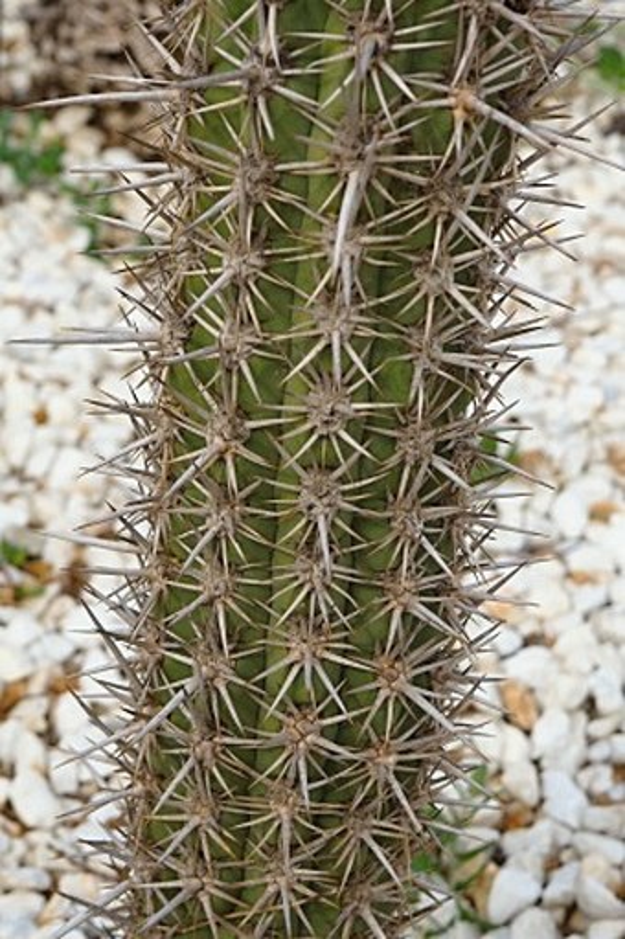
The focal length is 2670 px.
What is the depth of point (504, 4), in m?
0.753
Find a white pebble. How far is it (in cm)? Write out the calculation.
Position in the image: (511, 893)
Edge pixels: (489, 919), (530, 873)
Size in pixels = √((530 - 489)² + (919 - 873)²) = 62 px
Actual size ≈ 2.4 cm
Distance = focal length × actual size / size in pixels = 2670 × 2.4 / 62 = 103.4 cm
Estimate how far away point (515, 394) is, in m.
1.334
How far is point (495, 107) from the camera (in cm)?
76.2
